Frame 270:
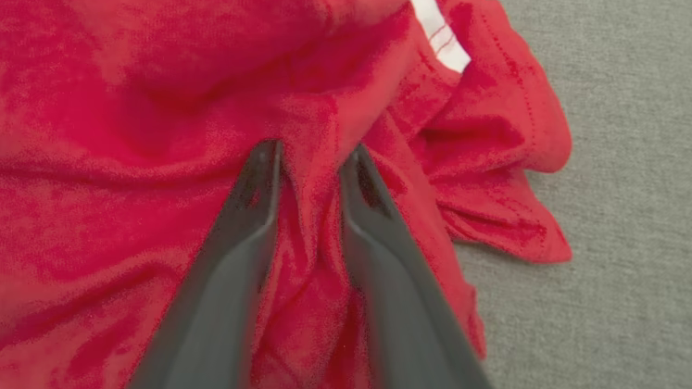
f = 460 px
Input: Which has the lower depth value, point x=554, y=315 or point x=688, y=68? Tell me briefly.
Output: Point x=554, y=315 sits closer.
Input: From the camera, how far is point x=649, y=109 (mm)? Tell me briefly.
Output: Point x=649, y=109 sits about 185 millimetres away.
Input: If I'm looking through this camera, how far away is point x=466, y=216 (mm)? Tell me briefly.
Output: It's roughly 154 millimetres from the lens.
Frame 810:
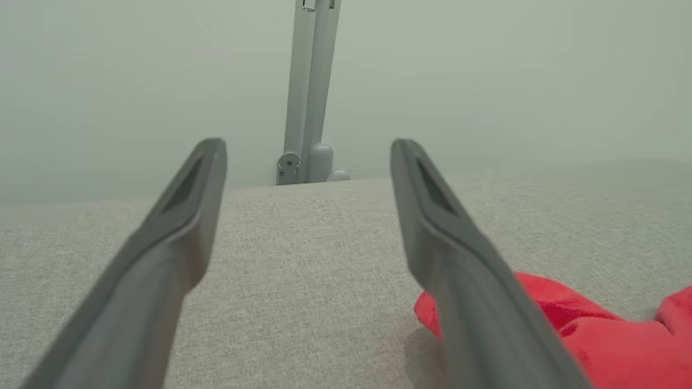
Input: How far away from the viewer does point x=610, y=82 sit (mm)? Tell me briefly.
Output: Maybe 887 millimetres.
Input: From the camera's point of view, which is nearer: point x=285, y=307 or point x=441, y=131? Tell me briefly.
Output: Point x=285, y=307 sits closer.
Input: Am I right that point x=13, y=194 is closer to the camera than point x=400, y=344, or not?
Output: No.
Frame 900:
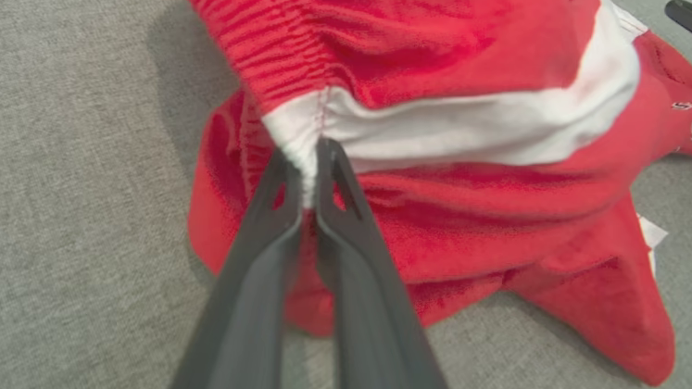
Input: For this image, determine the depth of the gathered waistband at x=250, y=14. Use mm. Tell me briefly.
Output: 93 millimetres.
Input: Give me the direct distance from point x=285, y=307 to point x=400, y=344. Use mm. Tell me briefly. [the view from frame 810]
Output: My estimate is 72 millimetres.
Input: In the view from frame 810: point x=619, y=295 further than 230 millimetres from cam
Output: Yes.
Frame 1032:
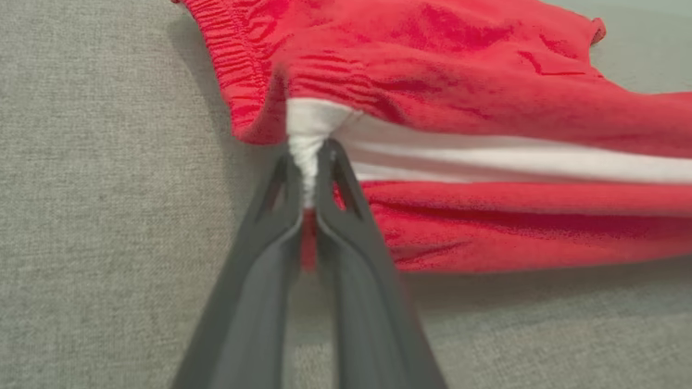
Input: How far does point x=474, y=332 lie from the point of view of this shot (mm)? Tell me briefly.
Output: It's about 157 millimetres away.
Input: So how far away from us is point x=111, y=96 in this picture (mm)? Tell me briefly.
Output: Estimated at 169 millimetres.
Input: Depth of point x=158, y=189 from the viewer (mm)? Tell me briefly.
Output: Estimated at 151 millimetres.
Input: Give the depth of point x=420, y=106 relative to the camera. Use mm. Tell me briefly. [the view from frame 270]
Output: About 144 millimetres.
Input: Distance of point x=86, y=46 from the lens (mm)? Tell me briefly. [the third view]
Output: Approximately 147 millimetres.
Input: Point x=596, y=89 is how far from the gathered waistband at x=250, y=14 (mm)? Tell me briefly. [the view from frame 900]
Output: Just about 94 millimetres.
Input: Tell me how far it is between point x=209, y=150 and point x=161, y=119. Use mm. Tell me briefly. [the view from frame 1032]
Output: The distance is about 24 millimetres.
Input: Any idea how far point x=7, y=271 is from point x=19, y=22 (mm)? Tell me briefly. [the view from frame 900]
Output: Estimated: 92 millimetres.
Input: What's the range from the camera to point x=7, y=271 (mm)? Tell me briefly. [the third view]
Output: 111 millimetres or so.
